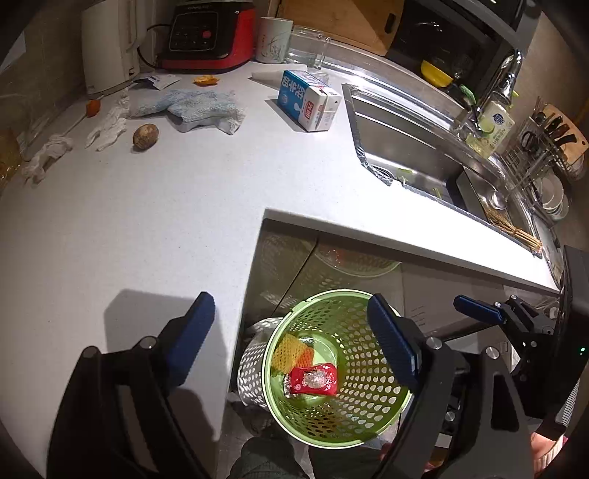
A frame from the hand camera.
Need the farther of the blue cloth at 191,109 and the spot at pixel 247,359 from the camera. The spot at pixel 247,359.
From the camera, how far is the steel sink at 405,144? 60 cm.
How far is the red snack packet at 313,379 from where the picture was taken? 48 cm.
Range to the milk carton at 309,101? 27 cm.
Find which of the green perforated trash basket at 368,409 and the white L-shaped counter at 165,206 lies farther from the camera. The green perforated trash basket.
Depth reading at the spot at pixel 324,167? 27 cm.
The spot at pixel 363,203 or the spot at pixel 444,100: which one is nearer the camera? The spot at pixel 363,203.
